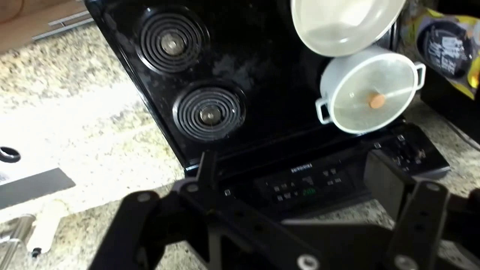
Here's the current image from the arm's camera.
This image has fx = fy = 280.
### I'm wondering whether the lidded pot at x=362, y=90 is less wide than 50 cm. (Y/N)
Y

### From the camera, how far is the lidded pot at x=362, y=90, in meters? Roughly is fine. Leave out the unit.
0.75

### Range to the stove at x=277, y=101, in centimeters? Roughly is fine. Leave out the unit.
85

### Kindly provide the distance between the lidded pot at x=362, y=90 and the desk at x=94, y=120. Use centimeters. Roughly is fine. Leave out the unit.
79

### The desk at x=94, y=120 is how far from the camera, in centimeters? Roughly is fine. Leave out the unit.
85

